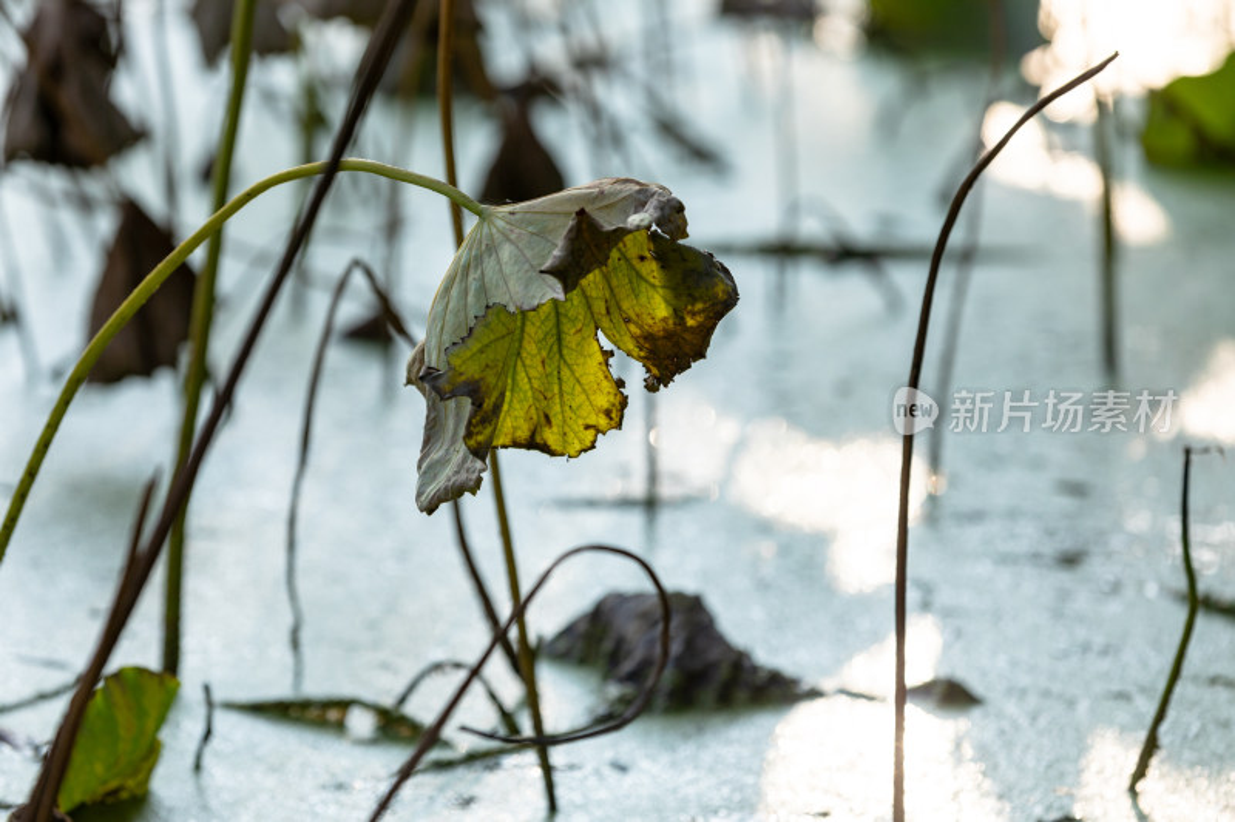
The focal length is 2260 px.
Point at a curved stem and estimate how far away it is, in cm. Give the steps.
Pixel: (905, 441)
Edges: (893, 818), (1028, 108)
Span in pixels = √((1028 − 893)² + (818 − 108)²) = 723 px
Real span ≈ 45.6 cm
Depth = focal length × real span / span in pixels = 2260 × 45.6 / 723 = 142.5 cm
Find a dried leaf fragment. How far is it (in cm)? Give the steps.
Pixel: (556, 321)
Edges: (417, 488), (683, 213)
Span in pixels = √((683 − 417)² + (488 − 213)²) = 383 px
Real span ≈ 23.2 cm
Depth = focal length × real span / span in pixels = 2260 × 23.2 / 383 = 136.9 cm
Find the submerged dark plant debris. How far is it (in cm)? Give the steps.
Pixel: (687, 660)
Edges: (567, 626), (820, 694)
Span in pixels = √((820 − 567)² + (694 − 626)²) = 262 px
Real span ≈ 21.8 cm
Depth = focal length × real span / span in pixels = 2260 × 21.8 / 262 = 188.0 cm
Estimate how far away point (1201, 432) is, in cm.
240.9
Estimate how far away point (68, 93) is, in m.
2.36
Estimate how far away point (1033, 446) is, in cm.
241.6
